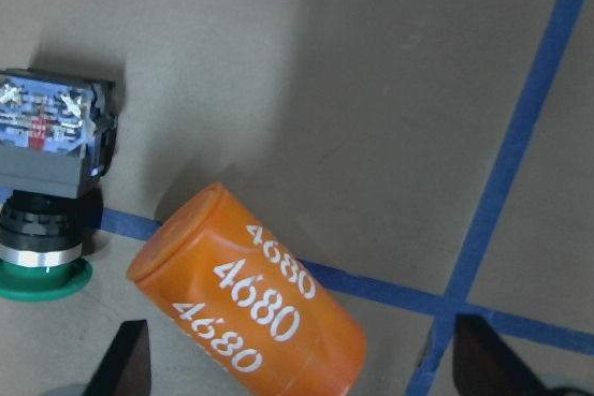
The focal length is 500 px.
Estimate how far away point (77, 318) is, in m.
0.213
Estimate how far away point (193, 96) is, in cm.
19.2
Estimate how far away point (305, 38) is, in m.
0.187
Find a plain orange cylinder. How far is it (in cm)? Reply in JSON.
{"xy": [214, 268], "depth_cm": 15.6}
